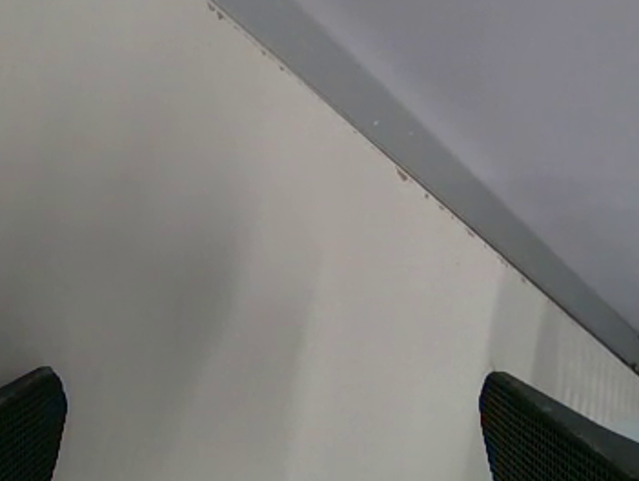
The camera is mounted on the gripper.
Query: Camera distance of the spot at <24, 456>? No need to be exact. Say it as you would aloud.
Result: twelve centimetres
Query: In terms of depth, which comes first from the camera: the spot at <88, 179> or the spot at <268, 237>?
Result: the spot at <88, 179>
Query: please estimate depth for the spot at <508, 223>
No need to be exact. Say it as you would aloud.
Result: thirty-three centimetres
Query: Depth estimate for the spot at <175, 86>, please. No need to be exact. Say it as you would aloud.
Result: eighteen centimetres
